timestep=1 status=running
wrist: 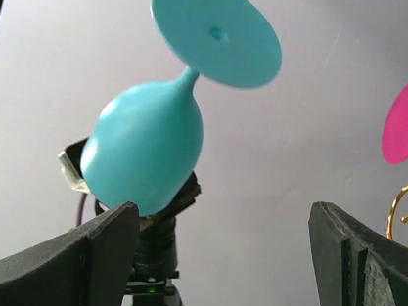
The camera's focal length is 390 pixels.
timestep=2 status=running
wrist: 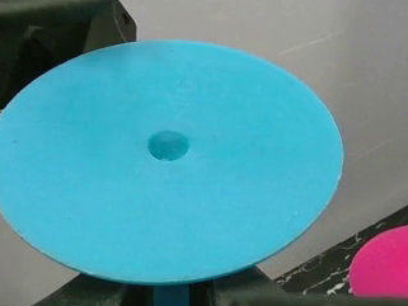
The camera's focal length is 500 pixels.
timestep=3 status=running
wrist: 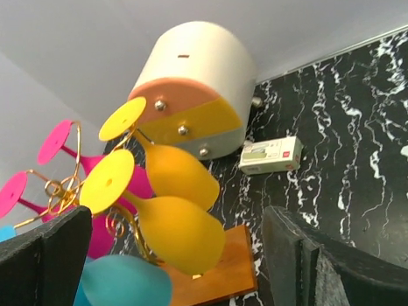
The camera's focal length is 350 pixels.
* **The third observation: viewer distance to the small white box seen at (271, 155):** 0.65 meters.
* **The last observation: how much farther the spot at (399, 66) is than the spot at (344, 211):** 0.10 meters.
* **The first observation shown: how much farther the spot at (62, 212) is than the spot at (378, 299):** 0.69 meters.
